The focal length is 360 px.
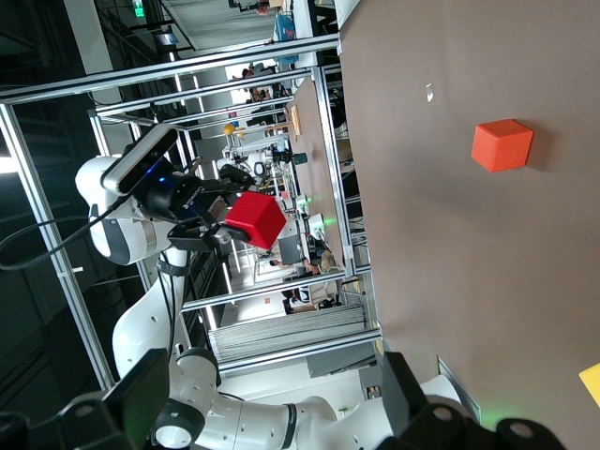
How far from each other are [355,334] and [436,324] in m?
0.767

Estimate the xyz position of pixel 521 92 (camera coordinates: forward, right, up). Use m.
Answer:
(0.452, 0.276, 0.169)

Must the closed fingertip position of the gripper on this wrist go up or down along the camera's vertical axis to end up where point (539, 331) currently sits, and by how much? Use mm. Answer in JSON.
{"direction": "down", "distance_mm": 91}

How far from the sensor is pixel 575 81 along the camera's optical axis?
37.5 cm

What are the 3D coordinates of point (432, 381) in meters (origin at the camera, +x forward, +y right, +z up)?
(0.906, 0.327, -0.389)

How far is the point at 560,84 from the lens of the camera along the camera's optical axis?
15.53 inches

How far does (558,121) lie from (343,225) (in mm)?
1787

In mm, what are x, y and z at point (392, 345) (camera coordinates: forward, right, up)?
(1424, 353, -468)

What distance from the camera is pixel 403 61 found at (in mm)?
775

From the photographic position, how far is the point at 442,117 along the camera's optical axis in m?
0.664

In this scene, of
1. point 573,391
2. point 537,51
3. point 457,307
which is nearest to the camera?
point 537,51

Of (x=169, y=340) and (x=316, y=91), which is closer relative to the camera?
(x=169, y=340)

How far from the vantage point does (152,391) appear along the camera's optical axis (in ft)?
0.440

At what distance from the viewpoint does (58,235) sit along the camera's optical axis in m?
1.347

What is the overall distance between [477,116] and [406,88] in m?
0.274

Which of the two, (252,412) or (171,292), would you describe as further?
(252,412)

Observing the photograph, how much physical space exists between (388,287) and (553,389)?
2.547 feet

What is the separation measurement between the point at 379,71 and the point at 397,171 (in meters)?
0.260

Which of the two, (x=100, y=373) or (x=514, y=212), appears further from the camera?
(x=100, y=373)

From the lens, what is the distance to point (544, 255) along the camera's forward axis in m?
0.473

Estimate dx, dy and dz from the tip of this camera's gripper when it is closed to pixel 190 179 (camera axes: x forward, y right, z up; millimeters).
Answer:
(330, -141, 124)

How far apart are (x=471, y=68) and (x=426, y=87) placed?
15.7 centimetres

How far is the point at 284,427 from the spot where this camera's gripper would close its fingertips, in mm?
723

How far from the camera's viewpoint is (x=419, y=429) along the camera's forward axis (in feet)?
0.321

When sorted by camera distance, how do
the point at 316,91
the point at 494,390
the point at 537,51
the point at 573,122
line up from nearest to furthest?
the point at 573,122, the point at 537,51, the point at 494,390, the point at 316,91

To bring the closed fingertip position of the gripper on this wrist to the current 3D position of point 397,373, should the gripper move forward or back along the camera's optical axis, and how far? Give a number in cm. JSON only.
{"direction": "back", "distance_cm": 3.6}

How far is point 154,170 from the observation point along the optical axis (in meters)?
0.490
